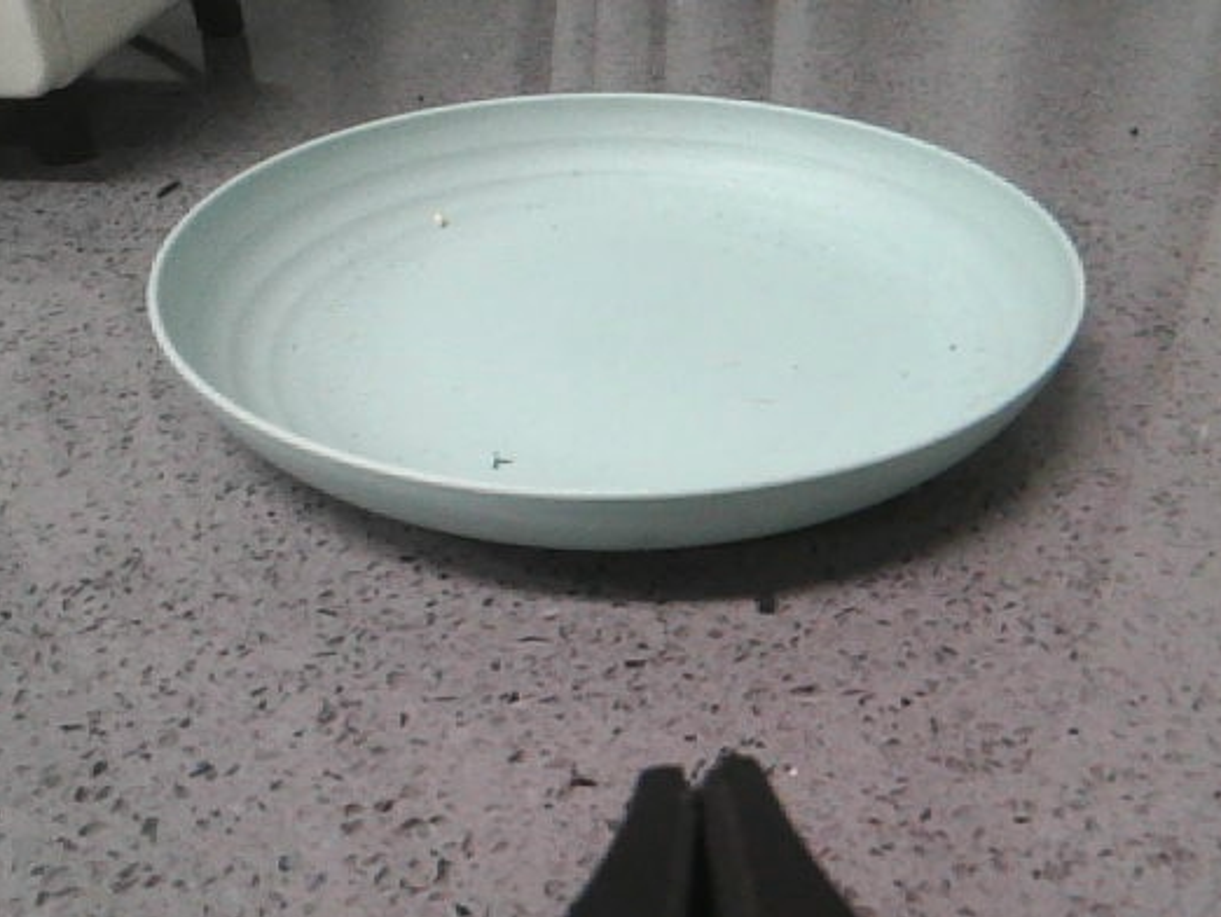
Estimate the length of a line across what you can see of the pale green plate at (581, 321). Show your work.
Actual size ≈ 18.3 cm
Edges: (153, 320), (1077, 320)
Size in pixels = 1077 - 153 = 924 px
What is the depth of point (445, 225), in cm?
31.5
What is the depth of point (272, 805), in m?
0.166
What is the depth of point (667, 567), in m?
0.211
